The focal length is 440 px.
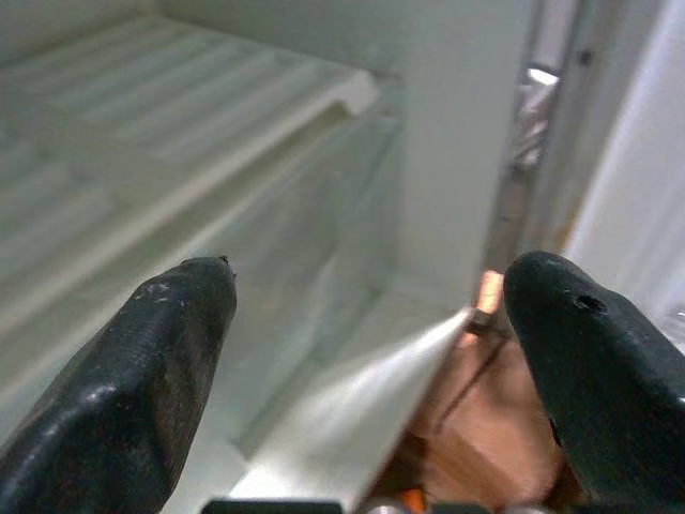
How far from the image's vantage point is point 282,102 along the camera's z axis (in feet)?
0.745

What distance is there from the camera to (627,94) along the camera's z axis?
0.749 feet

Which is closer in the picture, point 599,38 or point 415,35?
point 599,38

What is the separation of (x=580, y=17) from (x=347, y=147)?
5.73 inches

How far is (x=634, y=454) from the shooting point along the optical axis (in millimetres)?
63

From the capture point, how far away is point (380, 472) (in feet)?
1.095

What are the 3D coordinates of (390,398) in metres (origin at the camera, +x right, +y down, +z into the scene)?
(0.038, 0.123, 0.363)

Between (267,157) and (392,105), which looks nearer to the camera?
(267,157)

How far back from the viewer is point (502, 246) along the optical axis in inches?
13.90

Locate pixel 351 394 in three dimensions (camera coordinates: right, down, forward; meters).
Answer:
(0.006, 0.120, 0.366)

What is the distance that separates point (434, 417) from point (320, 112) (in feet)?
0.988

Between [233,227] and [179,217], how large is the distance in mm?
39

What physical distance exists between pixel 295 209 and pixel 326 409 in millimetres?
182

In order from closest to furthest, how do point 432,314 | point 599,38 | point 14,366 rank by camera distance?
point 14,366, point 599,38, point 432,314

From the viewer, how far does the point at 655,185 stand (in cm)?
23.2

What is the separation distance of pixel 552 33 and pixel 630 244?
0.133 meters

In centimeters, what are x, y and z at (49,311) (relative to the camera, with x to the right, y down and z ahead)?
(-10.5, 2.1, 15.1)

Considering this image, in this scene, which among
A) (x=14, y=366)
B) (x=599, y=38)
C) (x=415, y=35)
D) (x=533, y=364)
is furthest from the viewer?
(x=415, y=35)

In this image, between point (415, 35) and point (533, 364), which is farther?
point (415, 35)

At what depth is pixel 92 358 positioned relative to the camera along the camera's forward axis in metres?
0.060

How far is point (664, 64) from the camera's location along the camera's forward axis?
0.208 metres

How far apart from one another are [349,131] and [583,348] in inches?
8.91

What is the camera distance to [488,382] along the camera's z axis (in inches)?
16.54
